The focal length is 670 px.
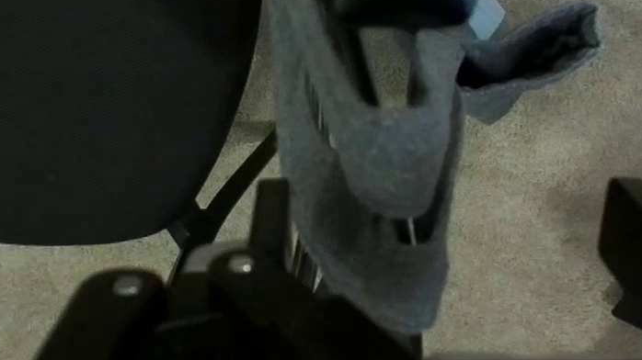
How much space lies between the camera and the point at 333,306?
0.328 ft

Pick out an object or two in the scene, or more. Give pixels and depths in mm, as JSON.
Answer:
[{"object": "straps", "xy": [392, 158], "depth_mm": 135}]

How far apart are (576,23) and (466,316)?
0.90 meters

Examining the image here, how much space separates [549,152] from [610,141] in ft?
0.30

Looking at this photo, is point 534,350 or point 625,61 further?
point 534,350

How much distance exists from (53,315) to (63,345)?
51.72 inches

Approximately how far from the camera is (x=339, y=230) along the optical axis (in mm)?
162

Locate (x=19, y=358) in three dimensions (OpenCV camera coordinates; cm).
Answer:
(-59.6, 35.3, 136.1)

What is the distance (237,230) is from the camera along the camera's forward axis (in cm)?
117.5

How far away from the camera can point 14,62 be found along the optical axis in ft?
1.86

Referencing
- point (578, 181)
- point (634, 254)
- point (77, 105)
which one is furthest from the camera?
point (578, 181)

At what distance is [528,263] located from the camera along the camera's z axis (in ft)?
3.75

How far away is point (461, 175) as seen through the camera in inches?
42.68

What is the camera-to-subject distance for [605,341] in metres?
1.19

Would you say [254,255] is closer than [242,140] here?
Yes

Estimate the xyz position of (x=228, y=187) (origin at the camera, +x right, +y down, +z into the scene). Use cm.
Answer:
(-11.2, 0.9, 82.1)

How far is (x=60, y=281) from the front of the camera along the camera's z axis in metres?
1.27

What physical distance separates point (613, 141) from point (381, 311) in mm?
984
